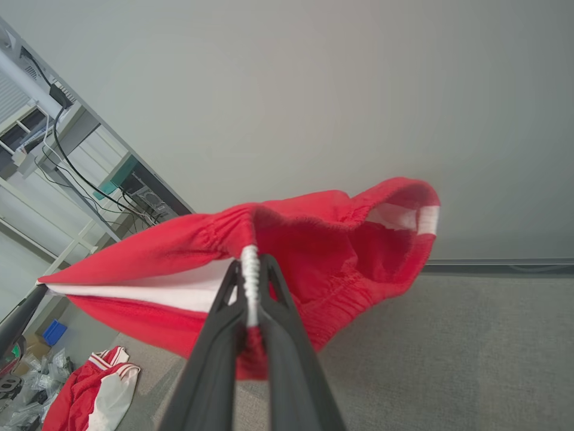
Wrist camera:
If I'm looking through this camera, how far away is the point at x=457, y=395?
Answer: I'd estimate 23.6 centimetres.
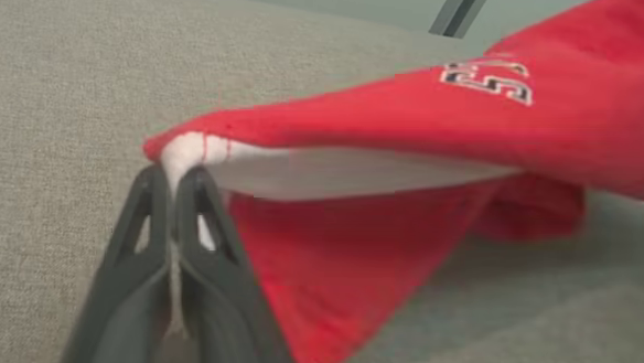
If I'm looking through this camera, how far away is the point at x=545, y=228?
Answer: I'd estimate 30.3 centimetres.
